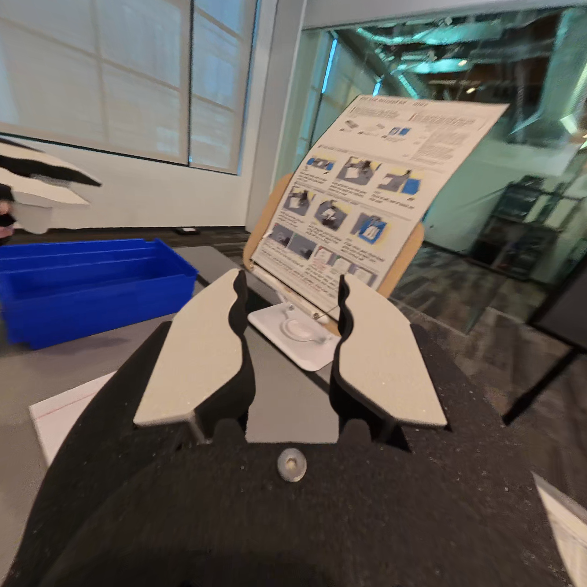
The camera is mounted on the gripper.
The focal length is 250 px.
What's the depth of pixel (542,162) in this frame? 486 cm
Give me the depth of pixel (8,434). 30 cm
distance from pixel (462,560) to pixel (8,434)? 47 cm
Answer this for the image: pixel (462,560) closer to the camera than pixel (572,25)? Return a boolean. true
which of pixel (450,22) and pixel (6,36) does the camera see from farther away pixel (450,22)
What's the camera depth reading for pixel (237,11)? 258 cm
